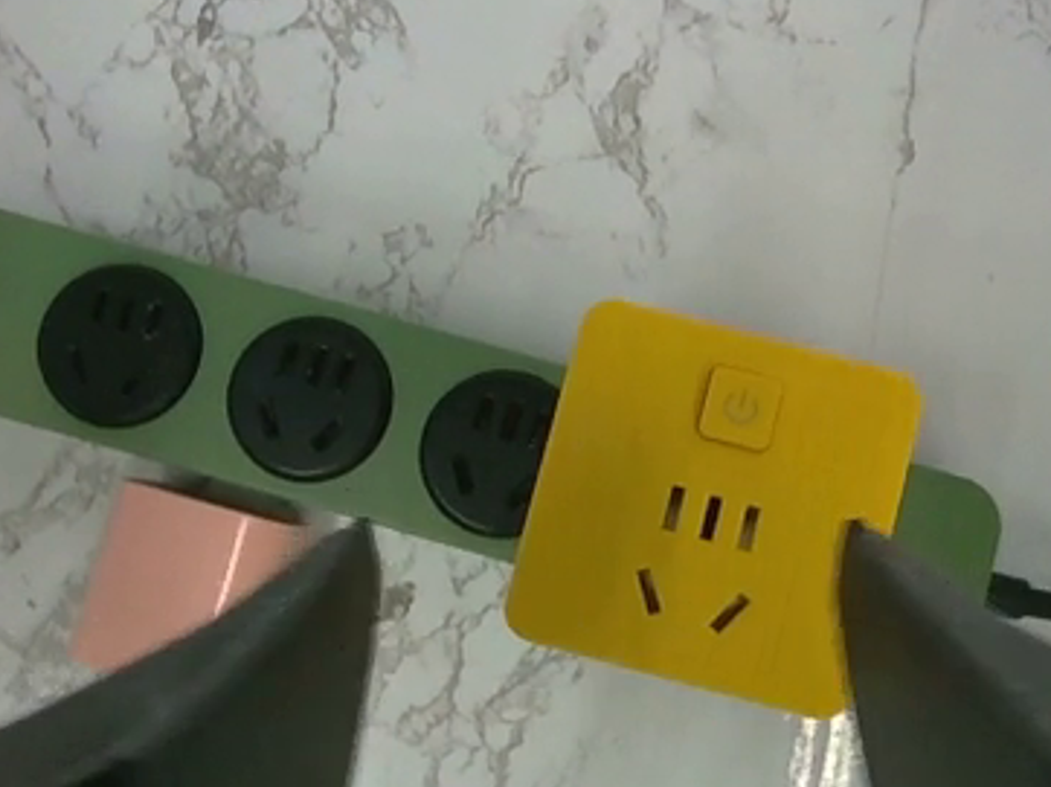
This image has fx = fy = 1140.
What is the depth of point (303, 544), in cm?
26.3
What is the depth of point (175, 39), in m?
0.292
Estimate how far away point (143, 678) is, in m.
0.096
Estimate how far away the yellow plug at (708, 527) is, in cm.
18.8
